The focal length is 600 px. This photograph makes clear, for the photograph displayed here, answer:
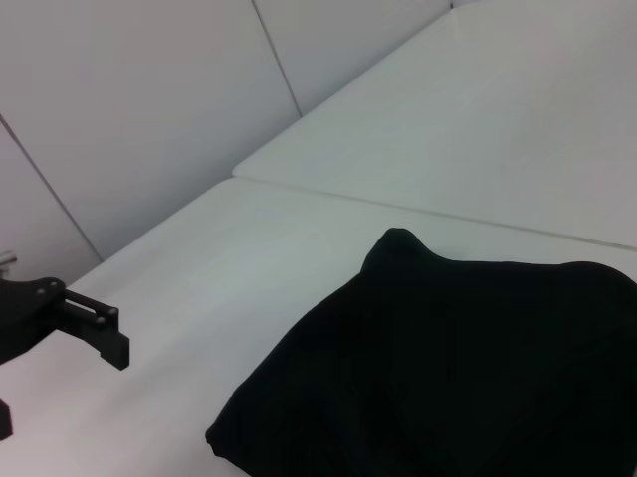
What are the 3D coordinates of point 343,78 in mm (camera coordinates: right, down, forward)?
(35, -289, 1071)

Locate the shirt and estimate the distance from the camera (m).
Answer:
[468,368], 0.419 m

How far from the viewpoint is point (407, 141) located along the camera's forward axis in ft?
2.53

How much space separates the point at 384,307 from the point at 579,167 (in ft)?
0.79

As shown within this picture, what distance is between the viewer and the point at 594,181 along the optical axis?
54.7 cm

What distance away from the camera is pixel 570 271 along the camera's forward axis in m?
0.45

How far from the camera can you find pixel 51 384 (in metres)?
0.62

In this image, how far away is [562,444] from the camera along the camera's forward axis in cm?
34.7

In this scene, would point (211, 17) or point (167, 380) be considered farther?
point (211, 17)

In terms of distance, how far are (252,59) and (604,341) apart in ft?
2.39

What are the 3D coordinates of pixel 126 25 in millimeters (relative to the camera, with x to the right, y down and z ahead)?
(-270, -296, 834)

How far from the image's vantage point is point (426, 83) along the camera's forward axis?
911mm

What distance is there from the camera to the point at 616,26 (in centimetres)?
81.0

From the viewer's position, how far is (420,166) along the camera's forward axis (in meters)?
0.70

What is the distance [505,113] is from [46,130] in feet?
1.95

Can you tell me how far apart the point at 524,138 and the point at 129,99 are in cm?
54.2

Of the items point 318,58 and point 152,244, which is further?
point 318,58

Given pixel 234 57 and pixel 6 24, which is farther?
pixel 234 57
